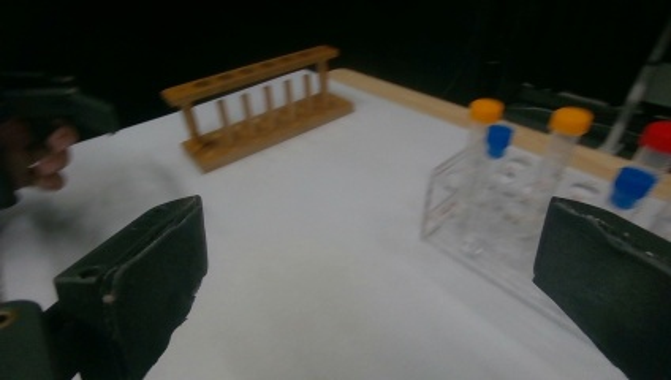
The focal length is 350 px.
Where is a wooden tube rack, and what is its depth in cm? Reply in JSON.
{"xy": [216, 148], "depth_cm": 42.5}
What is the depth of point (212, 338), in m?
0.242
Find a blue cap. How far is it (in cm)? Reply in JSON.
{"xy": [635, 182], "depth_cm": 17.8}
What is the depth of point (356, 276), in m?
0.280
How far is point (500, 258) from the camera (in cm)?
27.3
